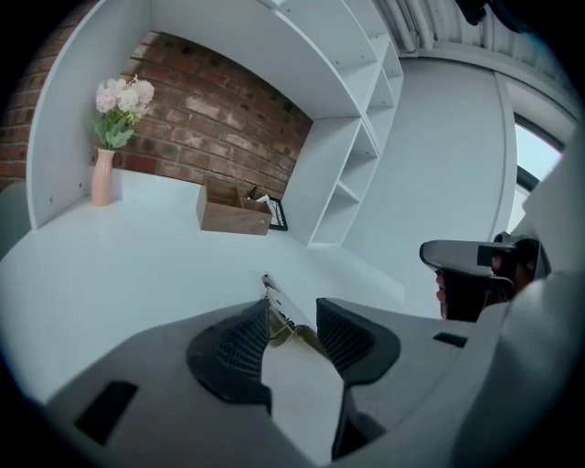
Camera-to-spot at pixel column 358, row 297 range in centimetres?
Around 29.7 cm.
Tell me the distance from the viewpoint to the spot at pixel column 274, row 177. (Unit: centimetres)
Somewhere near 63.1 cm.
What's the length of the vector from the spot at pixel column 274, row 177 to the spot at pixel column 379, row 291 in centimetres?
63.1 cm or so.
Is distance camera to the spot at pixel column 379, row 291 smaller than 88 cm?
Yep
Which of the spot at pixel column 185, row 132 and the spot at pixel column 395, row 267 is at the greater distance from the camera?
The spot at pixel column 395, row 267 is further away.
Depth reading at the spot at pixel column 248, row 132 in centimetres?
That's 45.3 cm.
